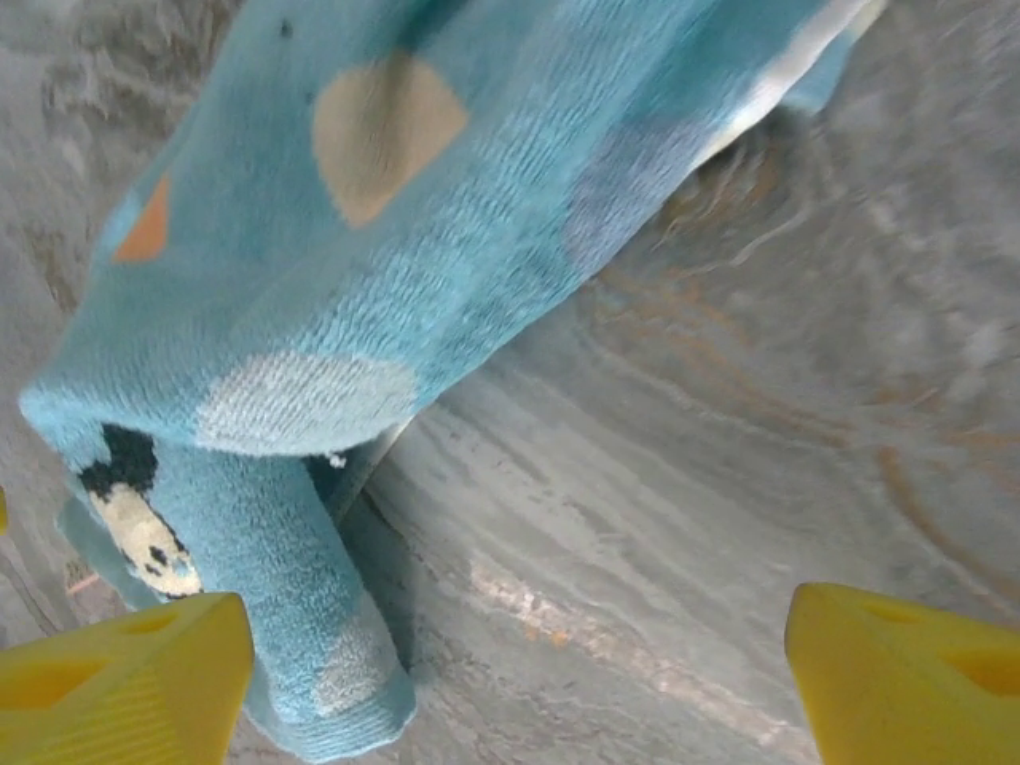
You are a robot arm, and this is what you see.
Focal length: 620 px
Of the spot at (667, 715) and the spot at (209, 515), the spot at (667, 715) is lower.
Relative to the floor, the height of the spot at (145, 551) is 4.7 centimeters.
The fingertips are 6.1 centimeters off the floor.
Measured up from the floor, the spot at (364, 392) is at 4.9 centimeters.
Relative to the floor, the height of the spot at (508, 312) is 2.2 centimeters.
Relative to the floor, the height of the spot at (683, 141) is 2.2 centimeters.
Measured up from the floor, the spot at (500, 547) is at 0.0 centimeters.
